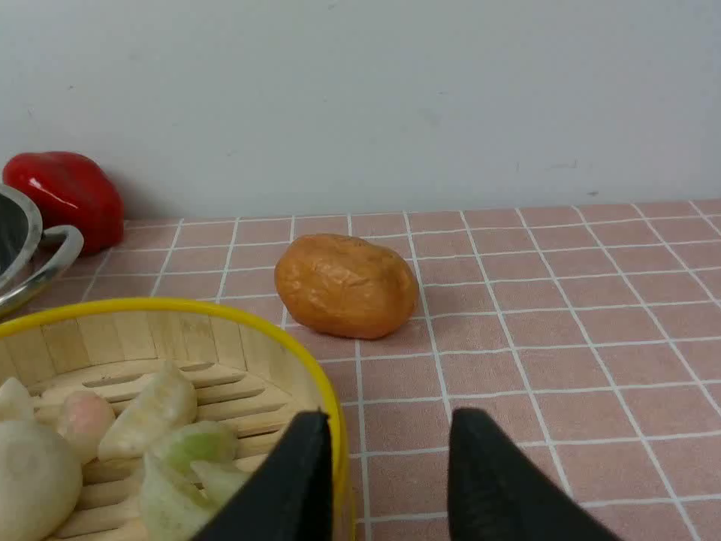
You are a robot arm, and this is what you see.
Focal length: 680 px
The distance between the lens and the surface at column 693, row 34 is 20.5 inches.
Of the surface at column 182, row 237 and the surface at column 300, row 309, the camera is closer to the surface at column 300, row 309.
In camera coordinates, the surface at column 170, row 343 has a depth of 15.3 inches.
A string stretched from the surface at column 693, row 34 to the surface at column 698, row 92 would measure 1.9 inches.
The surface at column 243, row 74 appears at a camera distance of 21.4 inches.
